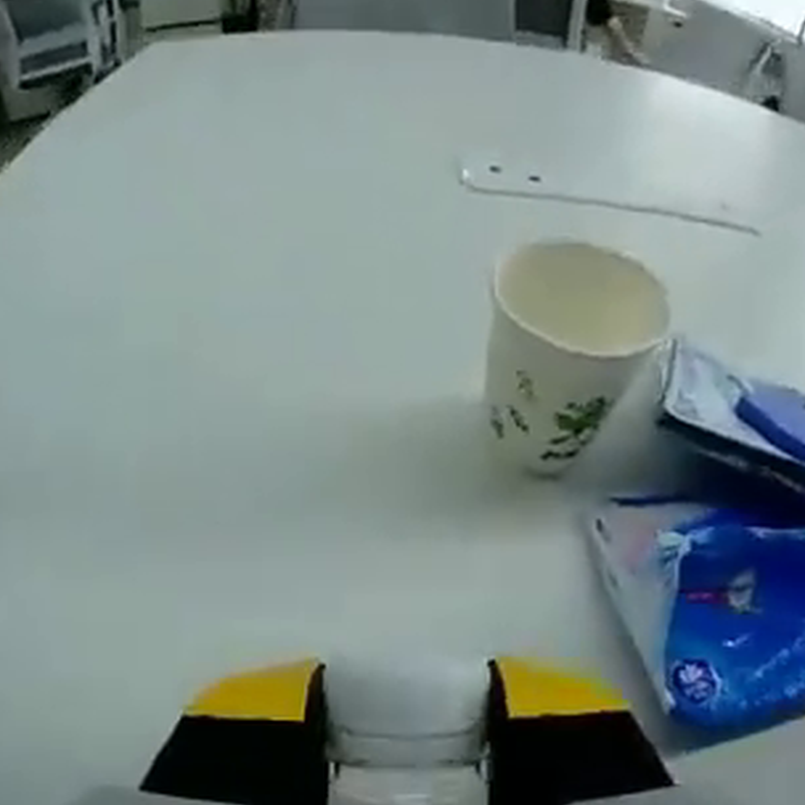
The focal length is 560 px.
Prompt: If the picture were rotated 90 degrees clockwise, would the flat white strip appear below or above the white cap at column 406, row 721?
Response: below

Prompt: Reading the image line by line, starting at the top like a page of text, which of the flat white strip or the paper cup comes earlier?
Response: the flat white strip

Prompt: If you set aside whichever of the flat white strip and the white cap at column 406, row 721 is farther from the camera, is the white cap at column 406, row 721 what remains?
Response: yes

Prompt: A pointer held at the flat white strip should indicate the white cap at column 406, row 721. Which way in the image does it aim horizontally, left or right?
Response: left

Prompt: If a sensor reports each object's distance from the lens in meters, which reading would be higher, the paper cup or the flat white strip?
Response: the flat white strip

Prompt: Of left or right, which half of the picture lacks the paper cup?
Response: left

